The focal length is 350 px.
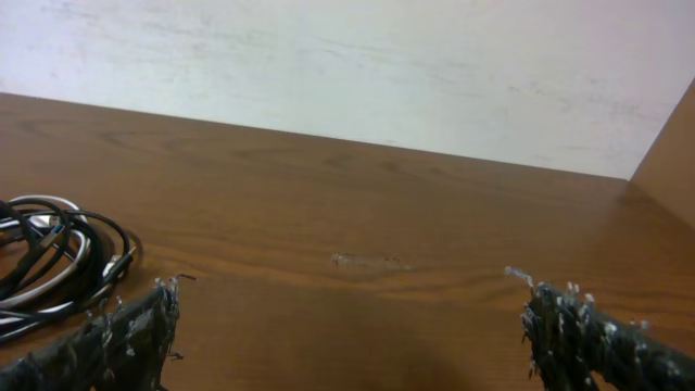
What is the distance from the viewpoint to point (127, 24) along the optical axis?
533mm

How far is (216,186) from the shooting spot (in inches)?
17.36

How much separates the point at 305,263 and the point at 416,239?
136 millimetres

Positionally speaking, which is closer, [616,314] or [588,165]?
[616,314]

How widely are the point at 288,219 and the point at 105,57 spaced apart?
0.431 m

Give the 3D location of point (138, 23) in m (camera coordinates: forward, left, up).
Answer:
(0.532, 0.313, 0.260)

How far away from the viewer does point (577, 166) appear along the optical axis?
2.111 ft

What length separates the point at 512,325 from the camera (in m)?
0.321

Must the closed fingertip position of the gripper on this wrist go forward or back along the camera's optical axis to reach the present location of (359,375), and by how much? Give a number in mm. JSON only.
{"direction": "forward", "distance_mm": 165}

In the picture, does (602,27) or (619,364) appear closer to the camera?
(619,364)

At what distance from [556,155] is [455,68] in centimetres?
25.5

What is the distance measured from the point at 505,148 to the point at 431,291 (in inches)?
15.46

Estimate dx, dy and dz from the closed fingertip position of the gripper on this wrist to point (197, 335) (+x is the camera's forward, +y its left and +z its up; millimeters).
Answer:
(173, 112, -73)

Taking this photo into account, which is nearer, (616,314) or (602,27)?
(616,314)

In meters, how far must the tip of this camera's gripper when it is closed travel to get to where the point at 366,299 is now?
0.236

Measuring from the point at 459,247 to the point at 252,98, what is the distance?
1.333 ft

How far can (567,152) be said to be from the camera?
63.0 centimetres

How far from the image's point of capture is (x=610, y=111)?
589 mm

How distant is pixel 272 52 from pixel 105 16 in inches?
9.96

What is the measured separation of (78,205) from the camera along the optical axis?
373 mm

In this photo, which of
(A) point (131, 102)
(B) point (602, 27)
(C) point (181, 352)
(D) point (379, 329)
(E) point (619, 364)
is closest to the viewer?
(E) point (619, 364)

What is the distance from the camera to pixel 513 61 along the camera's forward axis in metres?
0.553

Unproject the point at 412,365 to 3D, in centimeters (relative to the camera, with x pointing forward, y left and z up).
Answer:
(27.2, -5.3, -13.3)

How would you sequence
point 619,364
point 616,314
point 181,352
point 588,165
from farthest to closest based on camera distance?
point 588,165 → point 616,314 → point 181,352 → point 619,364

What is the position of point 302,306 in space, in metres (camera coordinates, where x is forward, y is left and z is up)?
(0.305, 0.036, -0.098)

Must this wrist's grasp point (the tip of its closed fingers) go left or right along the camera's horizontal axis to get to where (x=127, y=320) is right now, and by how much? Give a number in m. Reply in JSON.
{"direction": "left", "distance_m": 0.049}

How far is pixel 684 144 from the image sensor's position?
1.838 ft
